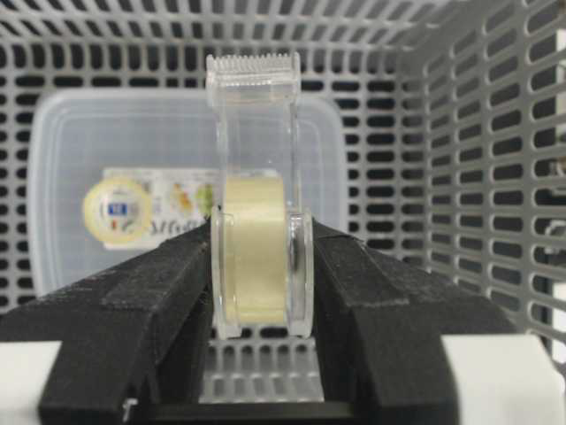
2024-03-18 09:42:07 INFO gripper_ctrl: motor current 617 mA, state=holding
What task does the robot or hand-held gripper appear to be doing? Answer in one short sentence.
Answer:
It seems to be holding a clear tape dispenser over a grey basket, either picking it up or putting it in.
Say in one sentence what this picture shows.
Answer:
A gripper with dark fingers holds a clear plastic tape dispenser above a grey slotted basket that has a translucent plastic container with a colourful label in it.
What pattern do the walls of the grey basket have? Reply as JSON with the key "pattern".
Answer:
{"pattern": "rows of slotted holes"}
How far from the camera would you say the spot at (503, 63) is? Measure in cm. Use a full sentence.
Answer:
Relative to the camera, the spot at (503, 63) sits at a depth of 35.4 centimetres.
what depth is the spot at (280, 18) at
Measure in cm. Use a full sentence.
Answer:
In this image, the depth of the spot at (280, 18) is roughly 40.7 centimetres.
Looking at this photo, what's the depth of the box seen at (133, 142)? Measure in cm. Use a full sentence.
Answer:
Looking through the camera, the box seen at (133, 142) is about 37.4 centimetres away.
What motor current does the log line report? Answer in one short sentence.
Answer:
The log line reports a motor current of 617 mA.
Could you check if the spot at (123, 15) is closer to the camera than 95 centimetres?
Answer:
Yes
